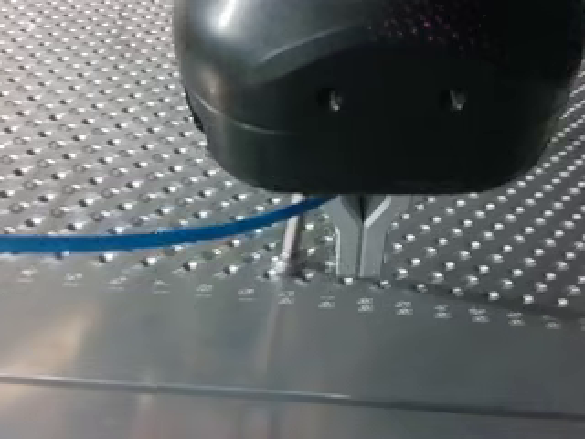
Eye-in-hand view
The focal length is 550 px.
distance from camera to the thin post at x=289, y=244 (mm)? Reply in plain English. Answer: In this image, the depth of the thin post at x=289, y=244 is roughly 278 millimeters.
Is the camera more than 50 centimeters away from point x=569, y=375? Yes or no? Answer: no
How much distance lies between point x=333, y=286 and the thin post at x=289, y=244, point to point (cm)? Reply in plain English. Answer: Between point x=333, y=286 and the thin post at x=289, y=244, the distance is 3 centimeters.
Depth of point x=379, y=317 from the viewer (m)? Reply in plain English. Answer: In this image, the depth of point x=379, y=317 is roughly 0.27 meters.
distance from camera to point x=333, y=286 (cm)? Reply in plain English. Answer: Along the camera's viewing axis, point x=333, y=286 is 28 centimeters out.
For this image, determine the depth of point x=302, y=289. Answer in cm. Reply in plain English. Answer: The depth of point x=302, y=289 is 28 centimeters.
